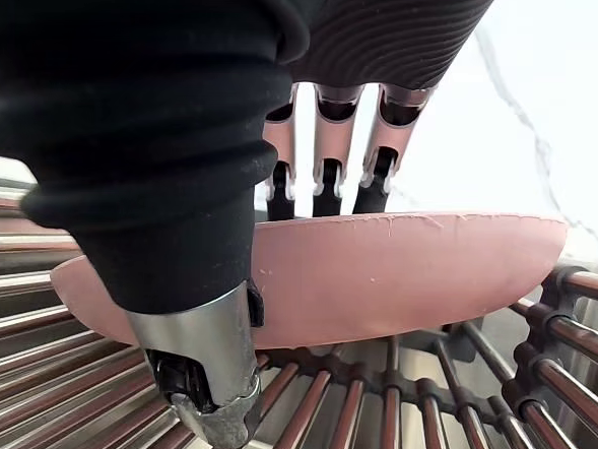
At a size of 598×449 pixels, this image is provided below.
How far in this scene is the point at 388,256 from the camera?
0.084m

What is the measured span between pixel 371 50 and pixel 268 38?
2.9 cm

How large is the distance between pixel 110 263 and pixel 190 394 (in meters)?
0.034

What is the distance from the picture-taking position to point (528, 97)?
357 millimetres

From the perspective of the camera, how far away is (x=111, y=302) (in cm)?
9.7

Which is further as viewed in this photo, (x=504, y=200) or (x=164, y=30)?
(x=504, y=200)

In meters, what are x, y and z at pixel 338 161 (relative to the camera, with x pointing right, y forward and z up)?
(0.016, 0.123, 0.025)

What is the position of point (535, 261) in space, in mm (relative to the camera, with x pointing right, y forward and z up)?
(72, 93, -11)

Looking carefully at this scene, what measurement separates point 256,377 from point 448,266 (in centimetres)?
6.1

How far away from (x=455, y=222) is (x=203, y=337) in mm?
70

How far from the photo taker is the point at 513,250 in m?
0.089

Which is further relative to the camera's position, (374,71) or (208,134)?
(374,71)

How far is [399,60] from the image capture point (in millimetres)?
70

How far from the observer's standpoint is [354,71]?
0.252ft

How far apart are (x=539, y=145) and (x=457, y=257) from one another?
1.179 ft

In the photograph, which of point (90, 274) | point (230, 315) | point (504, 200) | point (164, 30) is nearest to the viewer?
point (164, 30)

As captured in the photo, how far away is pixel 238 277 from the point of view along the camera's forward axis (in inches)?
2.35

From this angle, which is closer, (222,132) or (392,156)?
(222,132)

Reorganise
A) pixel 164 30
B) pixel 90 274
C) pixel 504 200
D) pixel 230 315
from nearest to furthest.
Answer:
pixel 164 30
pixel 230 315
pixel 90 274
pixel 504 200

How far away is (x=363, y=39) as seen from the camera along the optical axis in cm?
6.5

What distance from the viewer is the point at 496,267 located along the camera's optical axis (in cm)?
9.0

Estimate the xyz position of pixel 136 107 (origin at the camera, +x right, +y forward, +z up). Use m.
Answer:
(-0.021, 0.040, 0.015)

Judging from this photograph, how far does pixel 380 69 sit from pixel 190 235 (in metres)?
0.058
